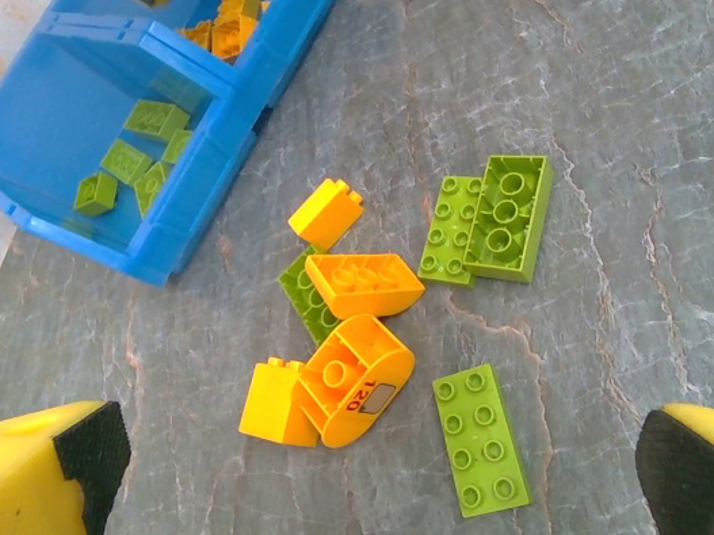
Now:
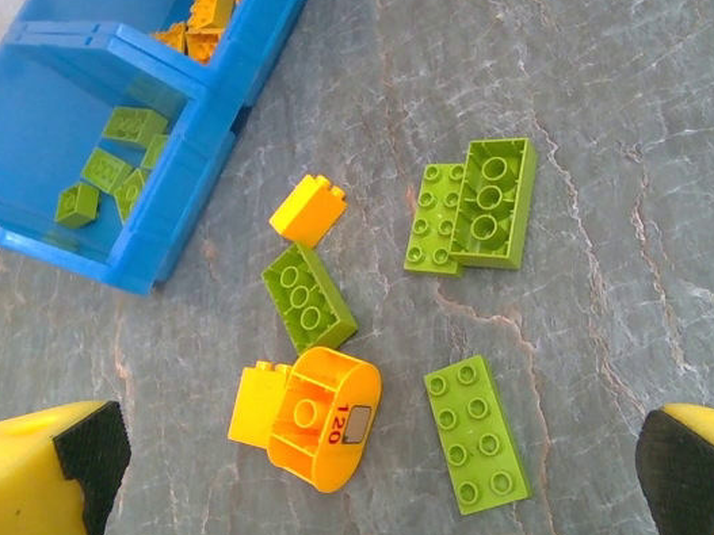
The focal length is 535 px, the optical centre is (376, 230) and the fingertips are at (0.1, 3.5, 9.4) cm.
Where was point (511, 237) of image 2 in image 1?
[525, 251]
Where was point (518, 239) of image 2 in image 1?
[531, 253]
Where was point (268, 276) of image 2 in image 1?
[287, 277]
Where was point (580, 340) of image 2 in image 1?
[587, 355]
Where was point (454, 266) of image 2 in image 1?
[467, 276]
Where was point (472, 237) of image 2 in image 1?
[486, 249]
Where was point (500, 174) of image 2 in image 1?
[517, 189]
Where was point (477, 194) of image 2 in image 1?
[493, 207]
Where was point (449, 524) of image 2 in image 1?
[450, 526]
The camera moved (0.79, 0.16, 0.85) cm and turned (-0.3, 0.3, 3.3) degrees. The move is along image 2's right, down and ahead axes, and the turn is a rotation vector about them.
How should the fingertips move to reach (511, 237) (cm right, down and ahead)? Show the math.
Same point in image 1: (525, 251)
Lens distortion: small
With the camera's turn undone = (525, 251) rotated by (0.3, -0.3, -3.3) degrees = (523, 240)
Parallax in x = 523 - 511 = 12 px
Pixels from centre = 523 - 376 = 147 px
Depth = (focal length · move right - pixels from centre · move ahead) / parallax = (535 · 0.79 - 147 · 0.85) / 12 = (422.65 - 124.95) / 12 = 297.7 / 12 = 24.8 cm
Right of the camera = (x - centre x) · depth / focal length = (511 - 376) · 24.8 / 535 = 6.3 cm
Down from the camera = (y - centre y) · depth / focal length = (237 - 230) · 24.8 / 535 = 0.3 cm
Offset = (right, down, depth) - fingertips = (6.3, 0.3, 24.8) - (0.1, 3.5, 9.4) = (6.2, -3.2, 15.4) cm
Between the fingers? no
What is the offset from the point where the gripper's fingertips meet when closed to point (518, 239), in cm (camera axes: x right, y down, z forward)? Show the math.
Same point in image 1: (531, 253)
Lens distortion: small
With the camera's turn undone = (531, 253) rotated by (0.3, -0.3, -3.3) degrees = (529, 241)
Parallax in x = 529 - 518 = 11 px
Pixels from centre = 529 - 376 = 153 px
Depth = (focal length · move right - pixels from centre · move ahead) / parallax = (535 · 0.79 - 153 · 0.85) / 11 = (422.65 - 130.05) / 11 = 292.6 / 11 = 26.6 cm
Right of the camera = (x - centre x) · depth / focal length = (518 - 376) · 26.6 / 535 = 7.1 cm
Down from the camera = (y - centre y) · depth / focal length = (239 - 230) · 26.6 / 535 = 0.4 cm
Offset = (right, down, depth) - fingertips = (7.1, 0.4, 26.6) - (0.1, 3.5, 9.4) = (7.0, -3.1, 17.2) cm
Between the fingers? no
